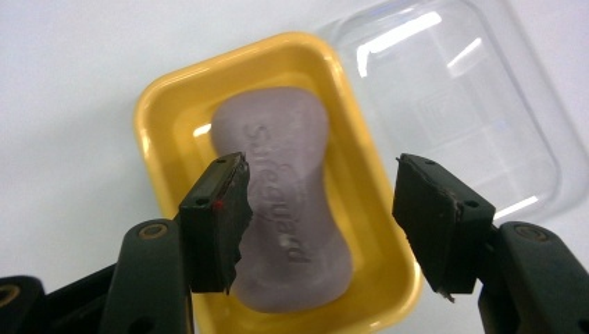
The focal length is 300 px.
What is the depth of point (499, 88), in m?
0.164
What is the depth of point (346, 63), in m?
0.164
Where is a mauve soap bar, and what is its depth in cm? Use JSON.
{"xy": [271, 124], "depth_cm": 12.3}
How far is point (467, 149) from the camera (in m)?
0.161
